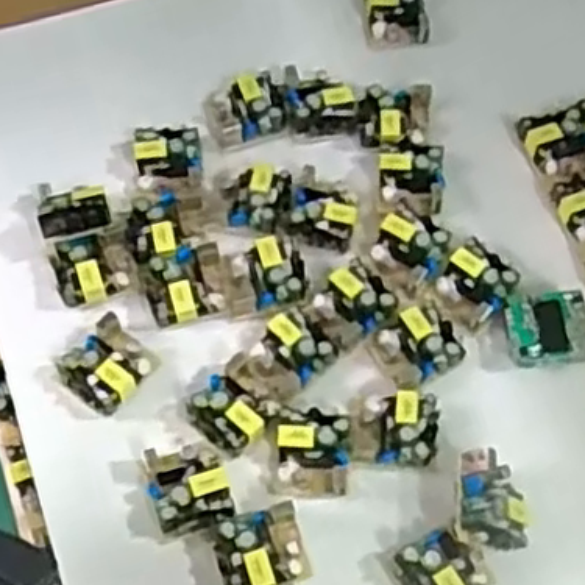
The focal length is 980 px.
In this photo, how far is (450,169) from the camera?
0.509 metres

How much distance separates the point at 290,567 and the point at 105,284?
0.161 metres

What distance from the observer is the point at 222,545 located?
0.423 m

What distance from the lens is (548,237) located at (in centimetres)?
49.1

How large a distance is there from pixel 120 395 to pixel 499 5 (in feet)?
0.998

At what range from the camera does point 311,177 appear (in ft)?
1.662

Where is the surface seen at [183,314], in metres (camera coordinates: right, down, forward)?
(-0.052, 0.011, 0.470)

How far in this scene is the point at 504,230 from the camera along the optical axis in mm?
493

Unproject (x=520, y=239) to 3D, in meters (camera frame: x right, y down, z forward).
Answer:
(0.114, -0.026, 0.490)

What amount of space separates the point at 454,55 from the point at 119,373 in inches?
10.24

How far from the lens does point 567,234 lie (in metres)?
0.493

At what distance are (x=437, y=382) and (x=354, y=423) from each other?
4.5cm

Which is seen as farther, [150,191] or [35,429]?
[150,191]

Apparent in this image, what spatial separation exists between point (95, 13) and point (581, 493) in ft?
1.188

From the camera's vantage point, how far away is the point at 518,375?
0.467 m

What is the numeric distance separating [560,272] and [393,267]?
8.3 centimetres

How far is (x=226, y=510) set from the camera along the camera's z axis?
0.427m

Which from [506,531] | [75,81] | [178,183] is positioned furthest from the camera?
[75,81]

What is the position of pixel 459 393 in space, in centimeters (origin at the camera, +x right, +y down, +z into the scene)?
(7.9, 4.8, 46.1)

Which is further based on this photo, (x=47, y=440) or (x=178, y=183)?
(x=178, y=183)

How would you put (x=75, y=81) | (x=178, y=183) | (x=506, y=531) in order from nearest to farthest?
(x=506, y=531) → (x=178, y=183) → (x=75, y=81)

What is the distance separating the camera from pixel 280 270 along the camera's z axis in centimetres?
47.5

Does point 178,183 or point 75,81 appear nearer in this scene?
point 178,183
